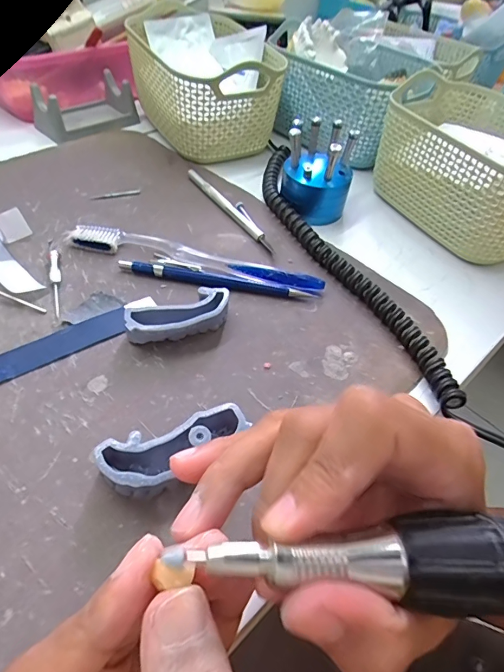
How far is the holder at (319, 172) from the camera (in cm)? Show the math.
Edge pixels: (336, 119), (318, 225)
Actual size across the line of sight ≈ 9.2 cm
Apparent size = √((336 - 318)² + (225 - 119)²) = 108 px
Focal length ≈ 420 px
Distance = focal length · actual size / apparent size = 420 · 9.2 / 108 = 35.8 cm
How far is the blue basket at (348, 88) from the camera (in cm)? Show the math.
Edge pixels: (285, 21), (370, 168)
Actual size across the line of sight ≈ 18.2 cm
Apparent size = √((370 - 285)² + (168 - 21)²) = 170 px
Distance = focal length · actual size / apparent size = 420 · 18.2 / 170 = 45.0 cm
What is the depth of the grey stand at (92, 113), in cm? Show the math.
Edge pixels: (33, 116), (133, 95)
Actual size across the line of sight ≈ 10.8 cm
Apparent size = √((133 - 33)² + (116 - 95)²) = 102 px
Distance = focal length · actual size / apparent size = 420 · 10.8 / 102 = 44.5 cm
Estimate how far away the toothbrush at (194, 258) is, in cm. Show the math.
Edge pixels: (68, 232), (324, 284)
Actual size across the line of sight ≈ 19.1 cm
Apparent size = √((324 - 68)² + (284 - 232)²) = 261 px
Distance = focal length · actual size / apparent size = 420 · 19.1 / 261 = 30.7 cm
